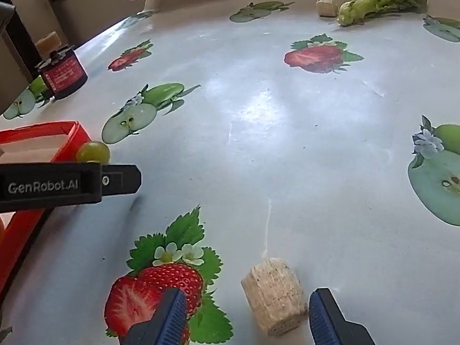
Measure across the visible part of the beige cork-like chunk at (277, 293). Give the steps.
Actual size ~ 2.2 cm
Endpoints: (250, 307), (299, 284)
Size in the image = sqrt((299 - 250)**2 + (307 - 284)**2) = 54 px
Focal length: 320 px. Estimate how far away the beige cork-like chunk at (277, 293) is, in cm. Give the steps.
Distance from the camera = focal length * actual size / size in the image = 320 * 2.2 / 54 = 13.0 cm
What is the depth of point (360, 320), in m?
0.13
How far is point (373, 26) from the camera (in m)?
0.30
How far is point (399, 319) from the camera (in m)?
0.12
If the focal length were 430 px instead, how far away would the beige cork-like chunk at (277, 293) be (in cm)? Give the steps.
Distance from the camera = focal length * actual size / size in the image = 430 * 2.2 / 54 = 17.5 cm
